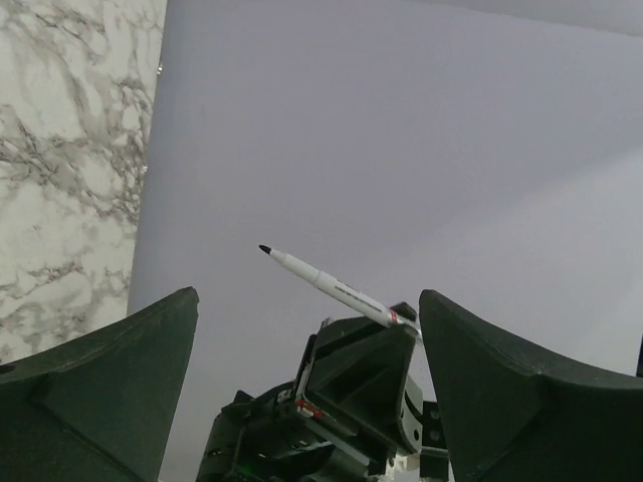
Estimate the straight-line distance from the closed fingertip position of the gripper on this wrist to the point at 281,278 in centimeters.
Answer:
58.0

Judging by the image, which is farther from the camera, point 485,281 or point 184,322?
point 485,281

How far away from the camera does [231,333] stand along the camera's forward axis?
724mm

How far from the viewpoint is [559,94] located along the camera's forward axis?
71.7cm

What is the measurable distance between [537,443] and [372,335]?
0.169m

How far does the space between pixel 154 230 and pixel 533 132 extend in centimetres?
71.8

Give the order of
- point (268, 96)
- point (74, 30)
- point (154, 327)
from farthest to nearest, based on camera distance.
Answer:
1. point (268, 96)
2. point (74, 30)
3. point (154, 327)

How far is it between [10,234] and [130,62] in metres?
0.323

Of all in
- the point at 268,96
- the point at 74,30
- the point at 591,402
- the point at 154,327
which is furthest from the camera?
the point at 268,96

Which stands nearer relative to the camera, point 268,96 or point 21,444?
point 21,444

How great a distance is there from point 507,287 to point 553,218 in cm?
15.3

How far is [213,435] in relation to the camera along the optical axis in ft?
1.177

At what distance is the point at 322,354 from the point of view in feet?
0.880

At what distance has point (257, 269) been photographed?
0.722 meters

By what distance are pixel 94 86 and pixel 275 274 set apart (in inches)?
15.65

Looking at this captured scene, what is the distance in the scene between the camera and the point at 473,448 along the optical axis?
96 millimetres

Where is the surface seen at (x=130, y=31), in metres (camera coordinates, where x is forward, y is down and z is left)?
(0.569, -0.313, 0.284)

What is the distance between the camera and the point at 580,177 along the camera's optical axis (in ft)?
2.357

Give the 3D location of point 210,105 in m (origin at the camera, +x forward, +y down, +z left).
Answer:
(0.713, -0.255, 0.208)

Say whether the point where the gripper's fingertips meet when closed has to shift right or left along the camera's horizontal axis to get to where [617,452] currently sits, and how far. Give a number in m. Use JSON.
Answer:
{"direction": "right", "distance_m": 0.047}

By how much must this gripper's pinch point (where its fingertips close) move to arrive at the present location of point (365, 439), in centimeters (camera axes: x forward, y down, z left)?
(12.3, 11.6, -3.5)

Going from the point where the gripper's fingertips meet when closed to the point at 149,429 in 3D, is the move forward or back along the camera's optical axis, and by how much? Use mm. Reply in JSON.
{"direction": "back", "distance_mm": 42}

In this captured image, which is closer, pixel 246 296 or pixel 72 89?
pixel 72 89

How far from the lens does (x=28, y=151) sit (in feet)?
1.318

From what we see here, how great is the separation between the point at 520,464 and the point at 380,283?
0.652 metres

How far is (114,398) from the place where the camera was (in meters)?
0.089

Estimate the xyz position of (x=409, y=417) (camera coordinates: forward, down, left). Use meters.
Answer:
(0.285, 0.125, -0.062)
